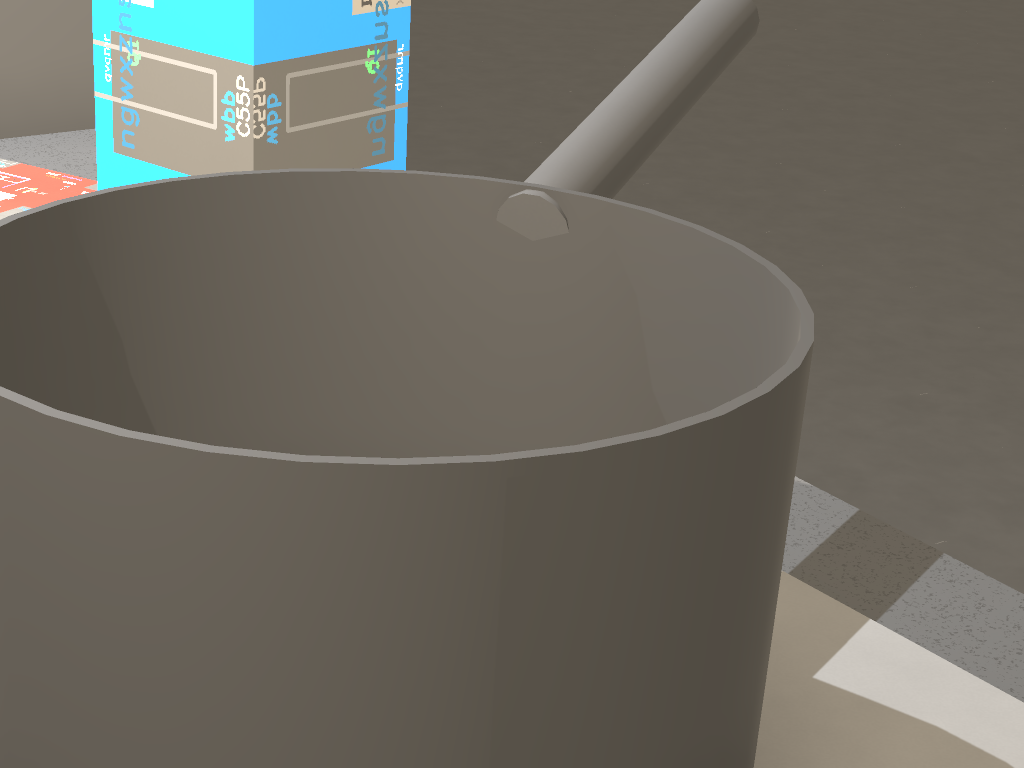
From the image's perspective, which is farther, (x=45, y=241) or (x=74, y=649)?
(x=45, y=241)

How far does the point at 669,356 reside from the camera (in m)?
0.51

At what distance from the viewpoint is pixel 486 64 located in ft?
14.48

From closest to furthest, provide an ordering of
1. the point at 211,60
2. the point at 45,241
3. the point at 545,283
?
1. the point at 45,241
2. the point at 545,283
3. the point at 211,60

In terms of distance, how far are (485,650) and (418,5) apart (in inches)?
189.34

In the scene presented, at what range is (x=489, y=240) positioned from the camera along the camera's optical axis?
53.0 centimetres

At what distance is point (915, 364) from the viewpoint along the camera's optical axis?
2.71 meters

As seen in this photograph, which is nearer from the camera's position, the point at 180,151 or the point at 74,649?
the point at 74,649

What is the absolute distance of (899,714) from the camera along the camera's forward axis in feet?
1.63

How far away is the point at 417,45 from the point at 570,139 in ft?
13.44

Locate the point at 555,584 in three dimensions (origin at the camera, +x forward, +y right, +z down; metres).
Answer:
(0.364, 0.008, 0.038)

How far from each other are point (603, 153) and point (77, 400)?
161mm

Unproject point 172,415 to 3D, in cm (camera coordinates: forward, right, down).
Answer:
(53.0, -9.3, 0.9)

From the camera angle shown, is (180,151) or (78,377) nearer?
(78,377)

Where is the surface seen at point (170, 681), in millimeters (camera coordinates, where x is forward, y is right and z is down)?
(368, -65, 57)

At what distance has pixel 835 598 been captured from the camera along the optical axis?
0.56 m

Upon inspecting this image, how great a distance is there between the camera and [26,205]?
761 mm

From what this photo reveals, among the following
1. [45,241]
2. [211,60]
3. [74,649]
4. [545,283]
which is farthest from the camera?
[211,60]

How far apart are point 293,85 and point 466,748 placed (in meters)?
0.26

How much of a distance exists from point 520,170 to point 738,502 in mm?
3206

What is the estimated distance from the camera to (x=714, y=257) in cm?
48.6

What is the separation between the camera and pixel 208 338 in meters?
0.53

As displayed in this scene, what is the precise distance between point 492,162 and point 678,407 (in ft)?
10.28
